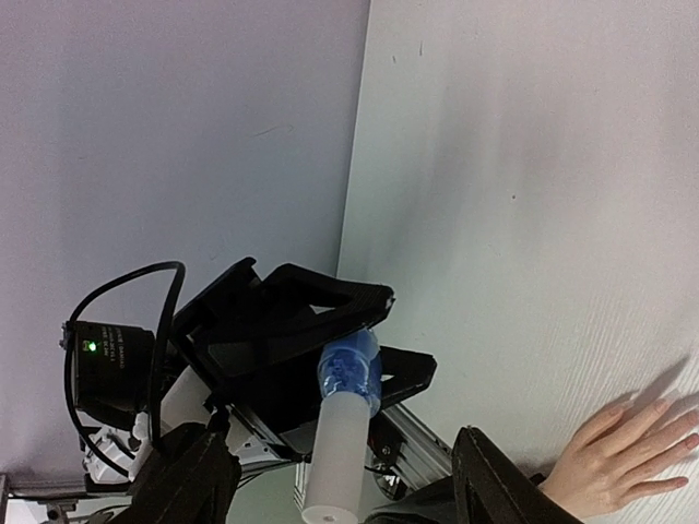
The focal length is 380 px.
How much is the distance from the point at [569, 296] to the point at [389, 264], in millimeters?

about 292 mm

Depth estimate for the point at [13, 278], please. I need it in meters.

about 0.426 m

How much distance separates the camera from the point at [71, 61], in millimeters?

about 387 mm

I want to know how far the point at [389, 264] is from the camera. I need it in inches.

about 22.2 in

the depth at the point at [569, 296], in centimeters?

about 31.0 cm

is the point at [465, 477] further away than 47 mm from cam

yes

